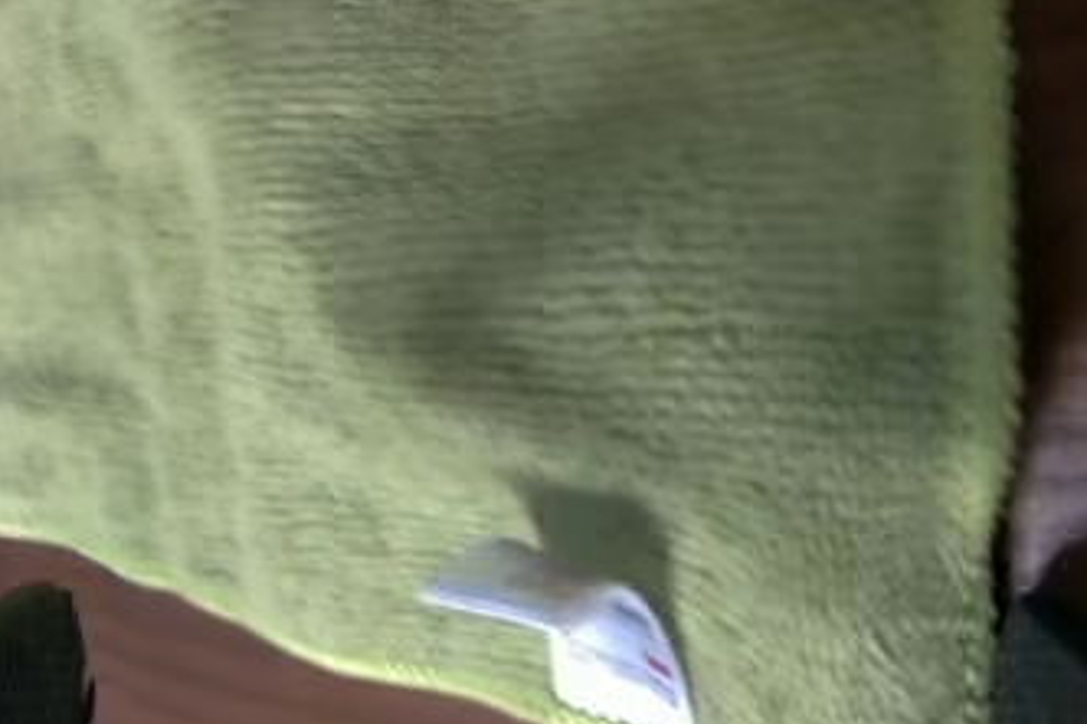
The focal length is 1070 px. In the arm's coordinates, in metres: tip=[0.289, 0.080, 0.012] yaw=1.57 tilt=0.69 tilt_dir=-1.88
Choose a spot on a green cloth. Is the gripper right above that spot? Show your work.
Green cloth: at (342, 73)
Going straight down, the gripper lands at: (674, 567)
Offset right in the picture ≈ -0.049 m
Offset up in the picture ≈ 0.050 m
Picture right, in the arm's axes = (cos(yaw), sin(yaw)) = (cos(1.57), sin(1.57)) = (0.001, 1.000)
Picture up, in the arm's axes = (-sin(yaw), cos(yaw)) = (-1.000, 0.001)
Move = offset right × picture right + offset up × picture up = -0.049 × (0.001, 1.000) + 0.050 × (-1.000, 0.001) = (-0.050, -0.049) m
New position = tip + move = (0.289, 0.080) + (-0.050, -0.049) = (0.239, 0.031) m
Distance to move = √((-0.050)² + (-0.049)²) = 0.070 m
Lined up (within 0.02 m)? 0.070 ≥ 0.02, so no
